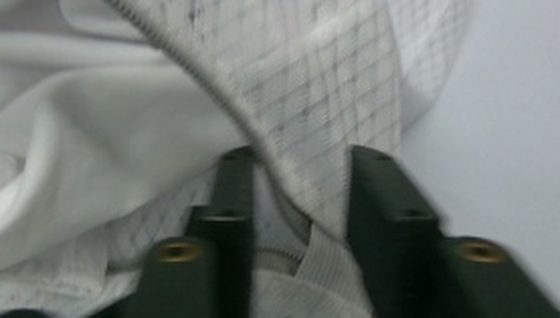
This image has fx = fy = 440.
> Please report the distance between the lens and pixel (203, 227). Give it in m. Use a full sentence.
Pixel (203, 227) has a depth from the camera of 0.076 m.
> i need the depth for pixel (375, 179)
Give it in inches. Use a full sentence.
Along the camera's viewing axis, pixel (375, 179) is 3.5 in out.
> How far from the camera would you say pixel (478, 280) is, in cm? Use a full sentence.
Seen from the camera, pixel (478, 280) lies at a depth of 6.6 cm.
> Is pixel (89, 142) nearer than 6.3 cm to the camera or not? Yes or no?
No.
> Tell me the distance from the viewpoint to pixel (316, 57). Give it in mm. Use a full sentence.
In camera coordinates, pixel (316, 57) has a depth of 103 mm.
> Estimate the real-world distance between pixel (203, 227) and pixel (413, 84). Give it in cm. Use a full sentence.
The straight-line distance between pixel (203, 227) and pixel (413, 84) is 13.6 cm.
